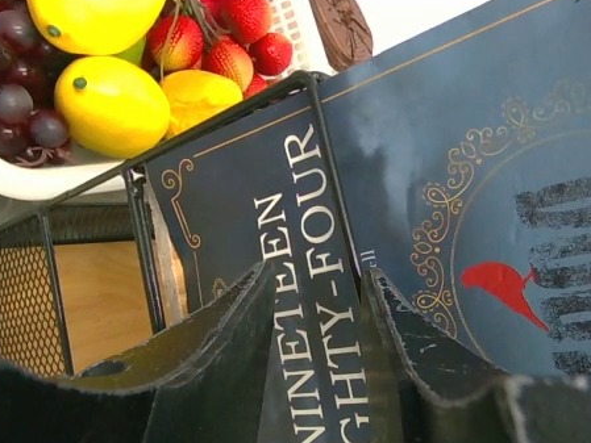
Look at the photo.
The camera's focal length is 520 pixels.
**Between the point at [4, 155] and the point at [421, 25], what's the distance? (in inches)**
25 in.

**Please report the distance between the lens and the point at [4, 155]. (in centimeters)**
29 cm.

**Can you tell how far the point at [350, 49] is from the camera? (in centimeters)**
53 cm.

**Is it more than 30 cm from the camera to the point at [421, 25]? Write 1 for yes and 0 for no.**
1

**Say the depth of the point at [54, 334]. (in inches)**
10 in.

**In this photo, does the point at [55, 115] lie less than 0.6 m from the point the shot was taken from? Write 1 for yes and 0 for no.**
1

